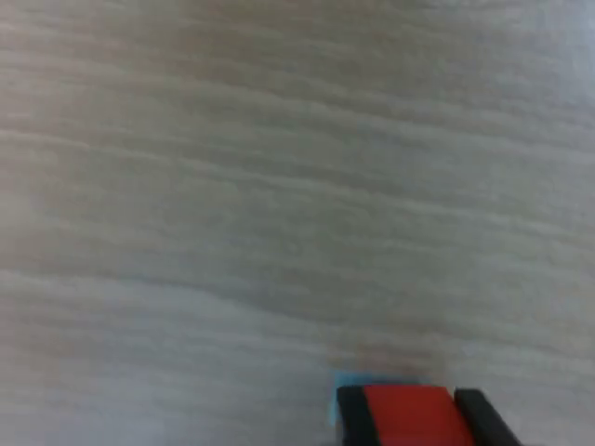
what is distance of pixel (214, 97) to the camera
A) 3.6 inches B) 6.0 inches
B
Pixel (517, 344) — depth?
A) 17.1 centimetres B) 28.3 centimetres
A
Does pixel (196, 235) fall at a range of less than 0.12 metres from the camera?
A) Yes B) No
B
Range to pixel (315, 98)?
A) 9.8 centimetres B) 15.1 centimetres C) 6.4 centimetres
B
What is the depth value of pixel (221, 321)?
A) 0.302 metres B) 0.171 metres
B
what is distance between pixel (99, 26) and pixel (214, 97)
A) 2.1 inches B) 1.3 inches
B
